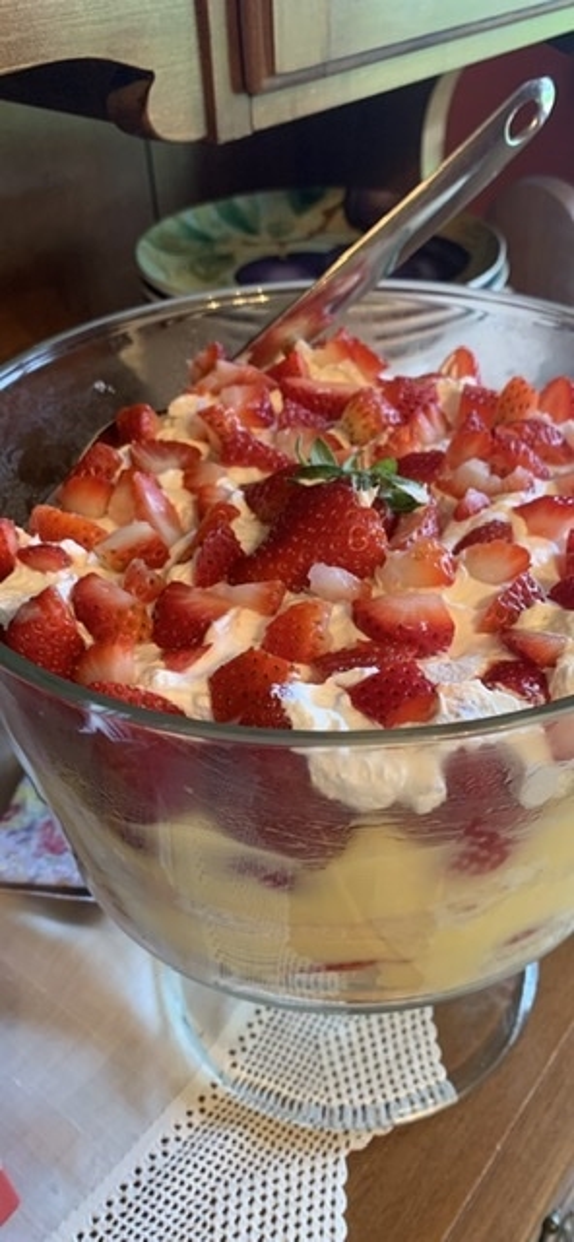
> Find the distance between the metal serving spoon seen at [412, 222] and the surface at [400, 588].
6.9 inches.
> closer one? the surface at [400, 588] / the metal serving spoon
The surface at [400, 588].
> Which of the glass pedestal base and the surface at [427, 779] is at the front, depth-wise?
The surface at [427, 779].
